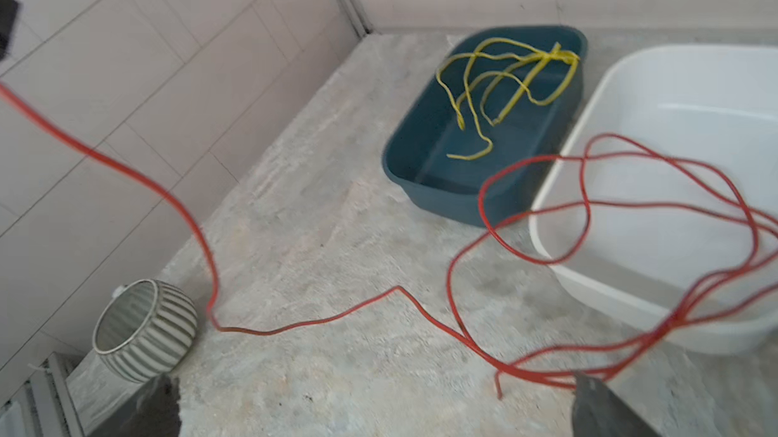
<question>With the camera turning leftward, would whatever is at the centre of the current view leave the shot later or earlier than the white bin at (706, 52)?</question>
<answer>Later.</answer>
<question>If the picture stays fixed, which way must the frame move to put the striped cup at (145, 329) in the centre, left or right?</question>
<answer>Left.</answer>
